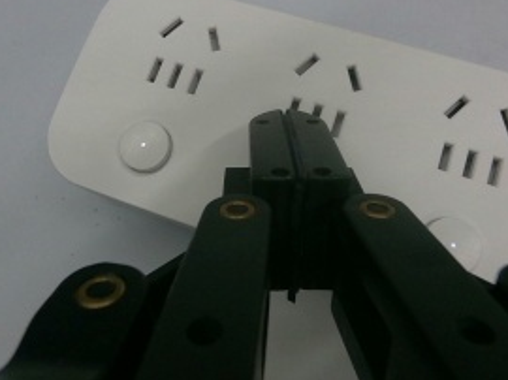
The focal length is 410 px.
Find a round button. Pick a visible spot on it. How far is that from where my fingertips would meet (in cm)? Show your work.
Where the fingertips would meet: at (274, 148), depth ≈ 10.8 cm
Round button: at (145, 143), depth ≈ 11.4 cm
Ahead = object depth - fingertip depth = 11.4 - 10.8 = 0.6 cm
Right of the fingertips ≈ -3.5 cm
Down from the fingertips ≈ -0.1 cm
Straight-line distance = √(ahead² + right² + down²) = √(0.6² + (-3.5)² + (-0.1)²) = 3.6 cm
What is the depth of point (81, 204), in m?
0.146
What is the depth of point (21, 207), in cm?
14.7
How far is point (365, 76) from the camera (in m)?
0.116
